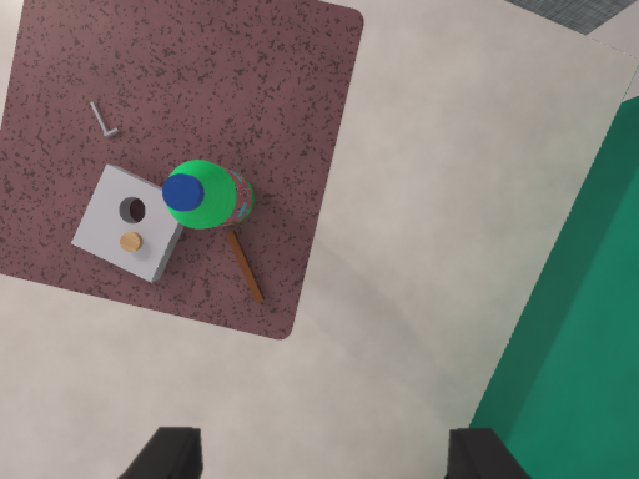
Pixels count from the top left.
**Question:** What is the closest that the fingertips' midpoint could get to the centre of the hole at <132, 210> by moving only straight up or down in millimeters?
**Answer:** roughly 223 millimetres

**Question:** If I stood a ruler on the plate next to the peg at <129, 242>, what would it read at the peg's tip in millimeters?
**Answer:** roughly 9 millimetres

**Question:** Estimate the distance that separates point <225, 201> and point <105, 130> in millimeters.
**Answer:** roughly 212 millimetres

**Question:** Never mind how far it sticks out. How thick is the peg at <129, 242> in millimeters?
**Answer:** roughly 21 millimetres

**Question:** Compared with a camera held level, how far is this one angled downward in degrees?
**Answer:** roughly 86 degrees

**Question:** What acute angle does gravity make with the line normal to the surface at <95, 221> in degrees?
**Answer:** roughly 0 degrees

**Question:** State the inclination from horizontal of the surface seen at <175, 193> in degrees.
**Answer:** roughly 0 degrees

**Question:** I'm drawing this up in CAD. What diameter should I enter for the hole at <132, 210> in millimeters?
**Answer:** roughly 30 millimetres

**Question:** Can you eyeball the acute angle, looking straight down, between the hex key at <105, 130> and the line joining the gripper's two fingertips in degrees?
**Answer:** roughly 66 degrees

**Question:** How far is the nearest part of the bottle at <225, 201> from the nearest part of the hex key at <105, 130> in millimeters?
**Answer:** roughly 111 millimetres

